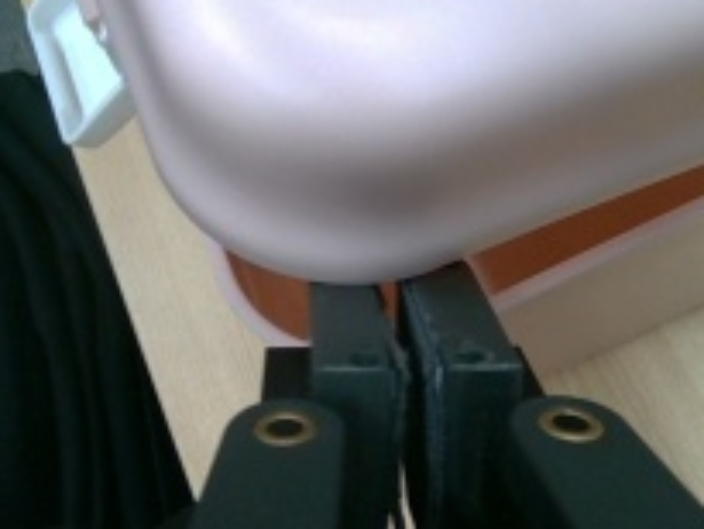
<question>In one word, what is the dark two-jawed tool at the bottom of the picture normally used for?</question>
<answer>Gripping</answer>
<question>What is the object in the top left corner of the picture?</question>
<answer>It is a small white plastic piece that looks like a latch or a shallow tray.</answer>
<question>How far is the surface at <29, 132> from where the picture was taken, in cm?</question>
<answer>about 32.9 cm</answer>
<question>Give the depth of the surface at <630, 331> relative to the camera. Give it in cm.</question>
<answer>about 22.1 cm</answer>
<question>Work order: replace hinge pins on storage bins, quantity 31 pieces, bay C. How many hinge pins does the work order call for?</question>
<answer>31 pieces</answer>
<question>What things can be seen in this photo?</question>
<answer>A pale pink container with a rounded lid, dark gripper jaws, a small white plastic piece, black fabric and a light wooden surface.</answer>
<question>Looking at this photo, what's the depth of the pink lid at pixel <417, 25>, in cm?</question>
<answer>about 7.7 cm</answer>
